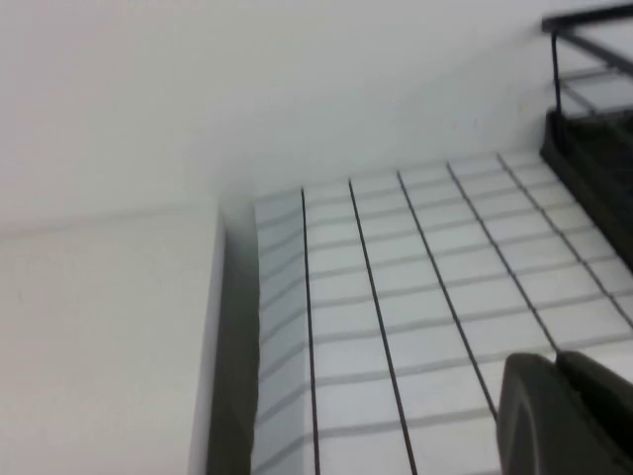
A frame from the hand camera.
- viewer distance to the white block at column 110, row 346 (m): 0.461
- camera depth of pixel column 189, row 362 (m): 0.431
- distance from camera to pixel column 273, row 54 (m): 0.553
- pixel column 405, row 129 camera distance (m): 0.604
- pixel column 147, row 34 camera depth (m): 0.534
